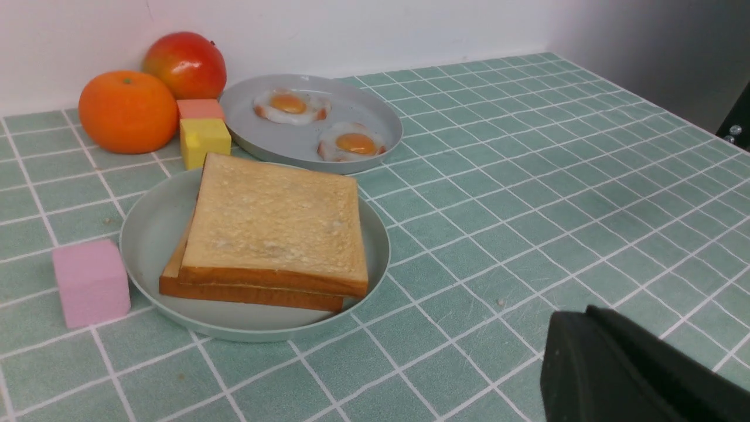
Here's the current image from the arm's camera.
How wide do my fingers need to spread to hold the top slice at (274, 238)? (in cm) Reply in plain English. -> That'd be about 11 cm.
